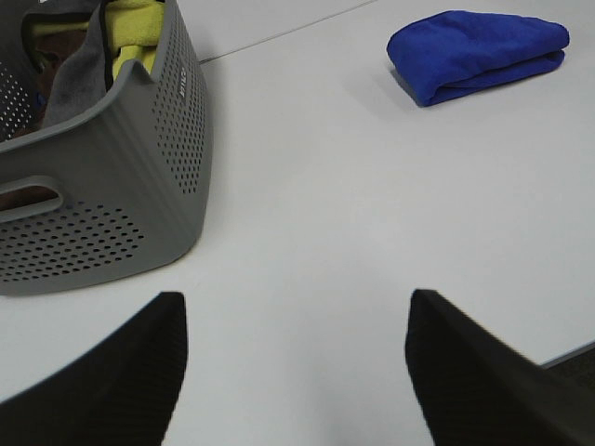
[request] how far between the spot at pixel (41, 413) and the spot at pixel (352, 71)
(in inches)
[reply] Somewhere around 23.2 inches.
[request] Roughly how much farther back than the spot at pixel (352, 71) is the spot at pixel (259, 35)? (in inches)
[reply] Estimated 4.1 inches.
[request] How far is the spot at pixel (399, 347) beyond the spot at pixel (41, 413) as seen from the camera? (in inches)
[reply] Close to 11.7 inches.
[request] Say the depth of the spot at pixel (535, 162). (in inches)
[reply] 17.9 inches.
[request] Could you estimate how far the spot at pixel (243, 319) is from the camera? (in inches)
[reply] The spot at pixel (243, 319) sits about 16.0 inches away.
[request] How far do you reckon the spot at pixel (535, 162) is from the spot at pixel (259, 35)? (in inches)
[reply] Roughly 17.6 inches.
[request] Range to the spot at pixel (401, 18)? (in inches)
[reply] Depth: 26.2 inches.
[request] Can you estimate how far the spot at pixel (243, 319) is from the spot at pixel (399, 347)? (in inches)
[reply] About 5.3 inches, straight-line.
